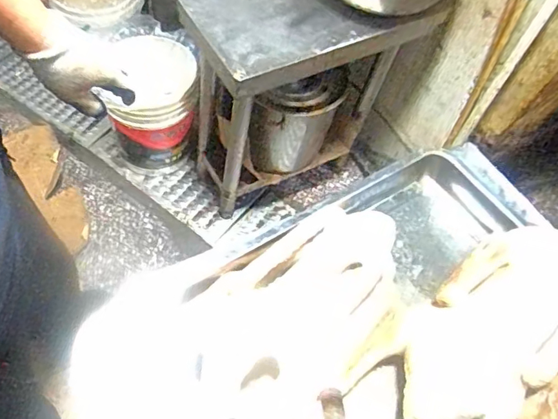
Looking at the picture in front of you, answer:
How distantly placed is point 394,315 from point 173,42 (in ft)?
3.745

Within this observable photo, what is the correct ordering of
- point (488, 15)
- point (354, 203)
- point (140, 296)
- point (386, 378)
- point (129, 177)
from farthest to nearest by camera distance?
point (129, 177) → point (140, 296) → point (488, 15) → point (354, 203) → point (386, 378)

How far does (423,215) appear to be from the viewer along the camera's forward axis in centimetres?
76.7

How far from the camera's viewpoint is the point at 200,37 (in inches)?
42.13

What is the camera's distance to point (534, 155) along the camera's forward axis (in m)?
1.787

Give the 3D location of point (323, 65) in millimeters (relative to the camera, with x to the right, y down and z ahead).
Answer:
(96, -325, 1139)

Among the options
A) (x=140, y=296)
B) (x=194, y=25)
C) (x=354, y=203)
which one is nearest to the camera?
(x=354, y=203)

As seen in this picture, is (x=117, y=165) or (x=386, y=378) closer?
(x=386, y=378)

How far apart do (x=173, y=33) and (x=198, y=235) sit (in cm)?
61.5

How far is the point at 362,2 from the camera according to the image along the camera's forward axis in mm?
1118

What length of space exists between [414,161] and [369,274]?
0.768ft

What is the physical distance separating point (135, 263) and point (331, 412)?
42.98 inches

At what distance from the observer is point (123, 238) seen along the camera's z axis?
148.3cm

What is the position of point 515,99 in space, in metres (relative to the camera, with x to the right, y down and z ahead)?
(0.569, -0.270, 1.290)

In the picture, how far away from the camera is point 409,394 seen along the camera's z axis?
57.7cm

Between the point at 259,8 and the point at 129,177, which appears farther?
the point at 129,177

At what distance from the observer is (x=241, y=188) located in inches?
59.37

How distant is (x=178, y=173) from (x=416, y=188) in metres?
1.024

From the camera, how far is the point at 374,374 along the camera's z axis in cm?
64.1

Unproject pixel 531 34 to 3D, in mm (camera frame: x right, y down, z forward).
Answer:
(550, -386, 1170)

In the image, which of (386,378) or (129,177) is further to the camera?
(129,177)

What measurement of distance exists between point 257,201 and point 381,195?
34.89 inches

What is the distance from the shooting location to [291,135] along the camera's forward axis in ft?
5.430
